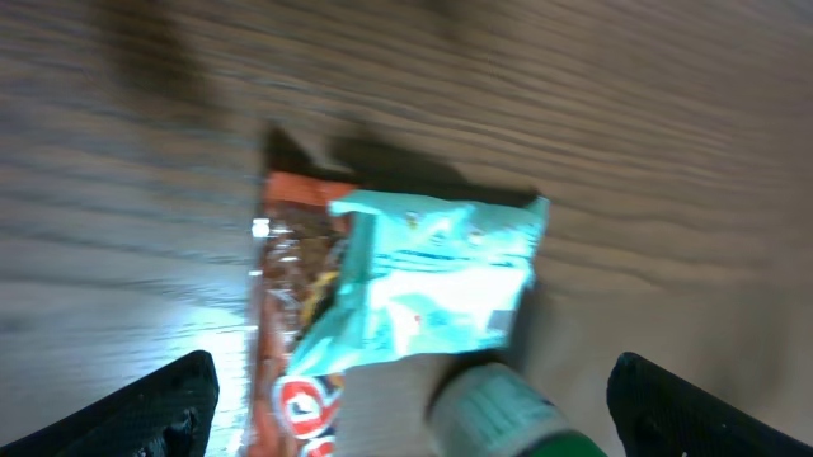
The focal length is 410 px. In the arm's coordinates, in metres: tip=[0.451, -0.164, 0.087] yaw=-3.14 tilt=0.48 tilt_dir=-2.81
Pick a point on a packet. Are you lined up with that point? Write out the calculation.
Packet: at (436, 277)
Where the gripper would land: (321, 263)
Gap right in the image ~ 0.048 m
Gap up in the image ~ -0.013 m
Image right, in the arm's axes = (cos(yaw), sin(yaw)) = (cos(-3.14), sin(-3.14)) = (-1.000, -0.002)
Image up, in the arm's axes = (-sin(yaw), cos(yaw)) = (0.002, -1.000)
Move = gap right * image right + gap up * image up = 0.048 * (-1.000, -0.002) + (-0.013) * (0.002, -1.000) = (-0.048, 0.013) m
Target = tip + move = (0.451, -0.164) + (-0.048, 0.013) = (0.403, -0.151) m
Distance to move = sqrt((-0.048)**2 + 0.013**2) = 0.050 m
Lined up (within 0.02 m)? 0.050 >= 0.02, so no
